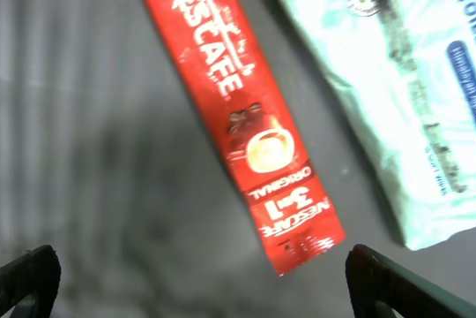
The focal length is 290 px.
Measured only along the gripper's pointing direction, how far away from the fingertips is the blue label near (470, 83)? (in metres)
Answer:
Approx. 0.018m
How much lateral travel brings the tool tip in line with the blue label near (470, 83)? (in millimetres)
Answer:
Right 82mm
